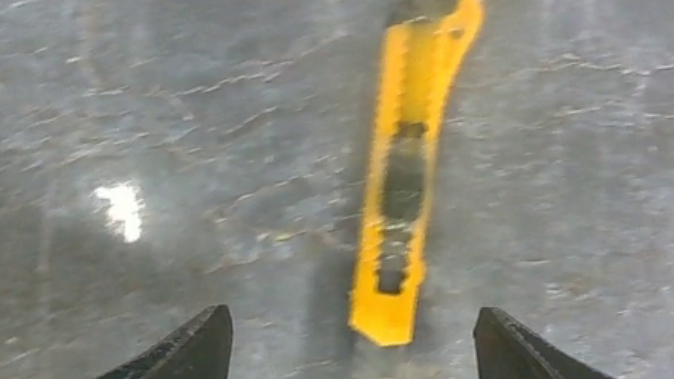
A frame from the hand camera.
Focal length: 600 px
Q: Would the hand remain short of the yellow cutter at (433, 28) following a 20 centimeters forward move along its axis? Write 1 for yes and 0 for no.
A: 0
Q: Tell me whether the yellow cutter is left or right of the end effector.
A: right
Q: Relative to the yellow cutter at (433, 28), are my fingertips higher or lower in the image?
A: lower
